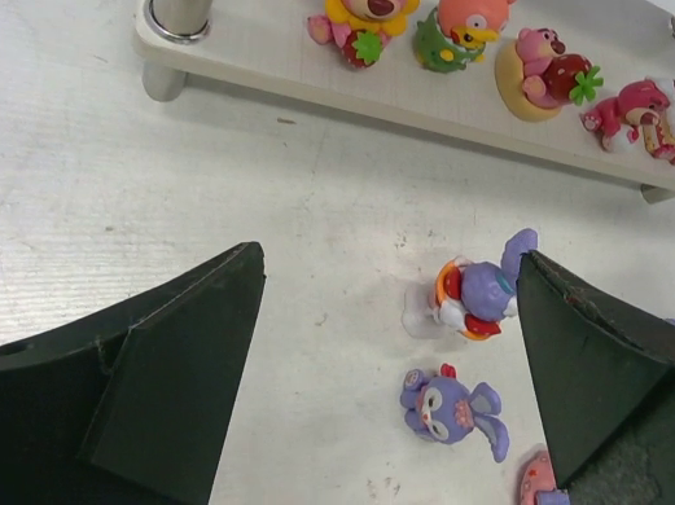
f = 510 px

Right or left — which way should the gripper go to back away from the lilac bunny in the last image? left
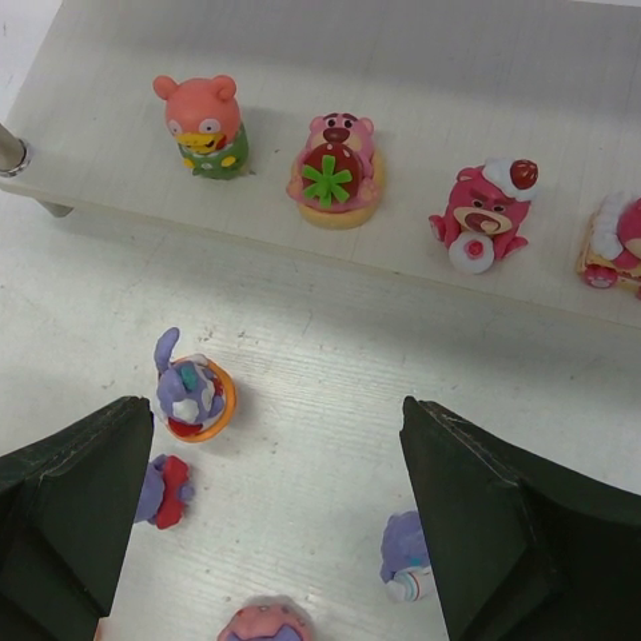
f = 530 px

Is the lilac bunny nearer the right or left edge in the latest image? left
